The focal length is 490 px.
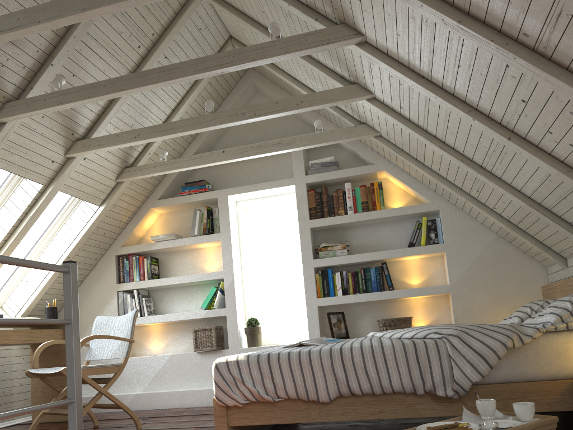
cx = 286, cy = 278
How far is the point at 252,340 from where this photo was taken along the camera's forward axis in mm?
4139

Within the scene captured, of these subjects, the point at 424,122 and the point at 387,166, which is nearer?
the point at 424,122

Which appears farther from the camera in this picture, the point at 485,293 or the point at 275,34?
the point at 485,293

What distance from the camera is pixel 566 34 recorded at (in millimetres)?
1430

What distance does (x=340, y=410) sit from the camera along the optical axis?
2105mm

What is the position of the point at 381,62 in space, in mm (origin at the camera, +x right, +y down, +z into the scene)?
(452, -1024, 2329)

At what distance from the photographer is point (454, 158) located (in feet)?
9.20

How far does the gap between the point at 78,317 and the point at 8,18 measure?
4.56ft

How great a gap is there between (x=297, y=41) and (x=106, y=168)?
2033 mm

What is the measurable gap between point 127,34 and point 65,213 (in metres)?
1.60

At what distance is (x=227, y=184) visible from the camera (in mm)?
4515

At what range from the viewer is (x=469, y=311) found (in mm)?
3716

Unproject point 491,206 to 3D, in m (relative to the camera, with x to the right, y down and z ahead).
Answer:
(1.35, -0.48, 3.23)

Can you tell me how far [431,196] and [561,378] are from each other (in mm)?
2205

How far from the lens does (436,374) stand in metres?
1.94

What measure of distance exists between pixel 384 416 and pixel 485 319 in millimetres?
1969

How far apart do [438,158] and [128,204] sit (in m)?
2.64

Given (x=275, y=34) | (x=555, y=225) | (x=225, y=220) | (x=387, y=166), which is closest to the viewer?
(x=275, y=34)

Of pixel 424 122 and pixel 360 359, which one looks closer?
pixel 360 359

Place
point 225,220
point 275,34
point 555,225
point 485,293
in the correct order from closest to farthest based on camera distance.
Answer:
point 275,34 < point 555,225 < point 485,293 < point 225,220

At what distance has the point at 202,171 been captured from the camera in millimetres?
4590

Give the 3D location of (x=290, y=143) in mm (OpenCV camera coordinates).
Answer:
(31, -995, 3620)

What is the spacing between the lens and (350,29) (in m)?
2.32
